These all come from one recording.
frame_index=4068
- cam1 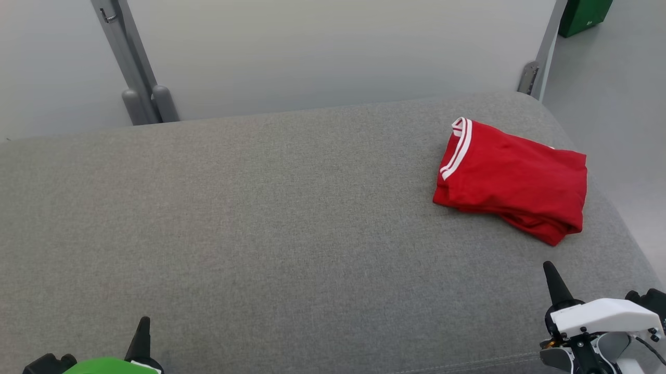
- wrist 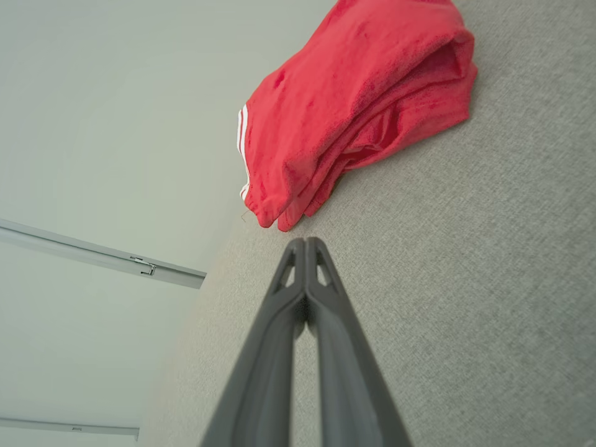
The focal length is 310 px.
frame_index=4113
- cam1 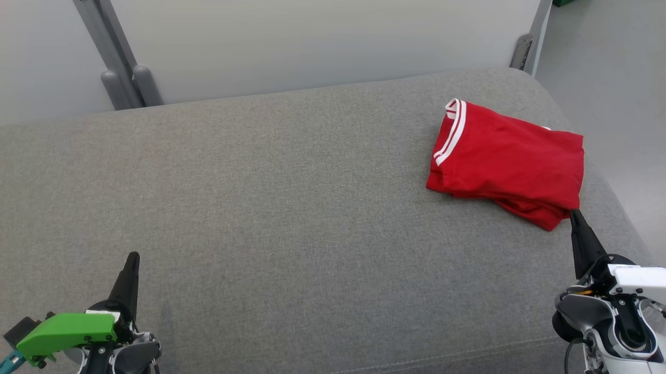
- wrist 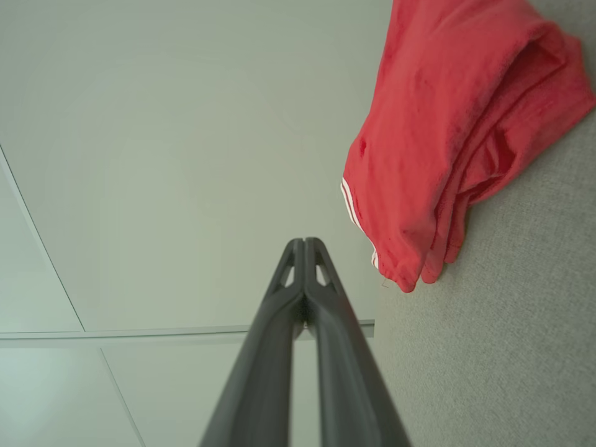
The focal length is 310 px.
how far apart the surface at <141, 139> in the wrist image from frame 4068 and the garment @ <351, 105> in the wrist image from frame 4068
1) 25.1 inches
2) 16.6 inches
1) 25.1 inches
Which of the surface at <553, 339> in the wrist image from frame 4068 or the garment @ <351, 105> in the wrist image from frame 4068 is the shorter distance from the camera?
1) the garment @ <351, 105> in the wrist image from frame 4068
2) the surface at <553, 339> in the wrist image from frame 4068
2) the surface at <553, 339> in the wrist image from frame 4068
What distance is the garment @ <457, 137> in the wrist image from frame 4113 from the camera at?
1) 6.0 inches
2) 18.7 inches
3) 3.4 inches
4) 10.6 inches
1) 6.0 inches
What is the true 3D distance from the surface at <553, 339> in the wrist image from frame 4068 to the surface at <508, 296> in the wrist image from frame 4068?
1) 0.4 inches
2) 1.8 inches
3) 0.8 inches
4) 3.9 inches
3) 0.8 inches
